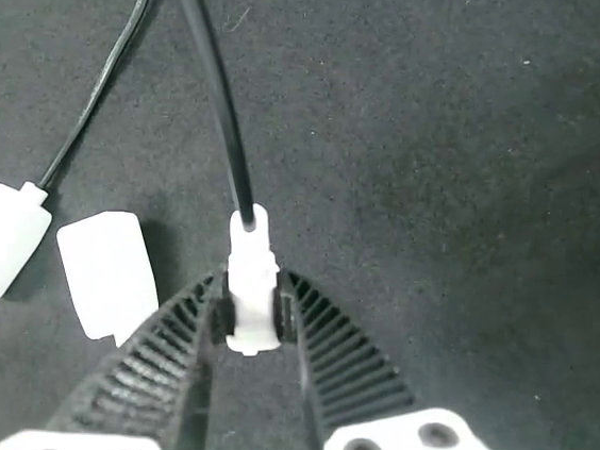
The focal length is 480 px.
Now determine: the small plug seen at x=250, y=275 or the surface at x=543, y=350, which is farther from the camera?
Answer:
Seen from the camera, of the small plug seen at x=250, y=275 and the surface at x=543, y=350 the further one is the surface at x=543, y=350.
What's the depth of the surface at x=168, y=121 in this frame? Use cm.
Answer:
The z-distance from the camera to the surface at x=168, y=121 is 22.2 centimetres.
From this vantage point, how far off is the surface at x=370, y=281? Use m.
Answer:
Seen from the camera, the surface at x=370, y=281 lies at a depth of 0.183 metres.
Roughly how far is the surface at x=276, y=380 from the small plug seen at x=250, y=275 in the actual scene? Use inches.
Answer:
The surface at x=276, y=380 and the small plug seen at x=250, y=275 are 3.1 inches apart.
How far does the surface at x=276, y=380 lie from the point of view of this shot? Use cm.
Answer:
The depth of the surface at x=276, y=380 is 18.7 centimetres.
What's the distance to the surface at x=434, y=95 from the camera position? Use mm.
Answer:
From the lens, the surface at x=434, y=95 is about 187 millimetres away.
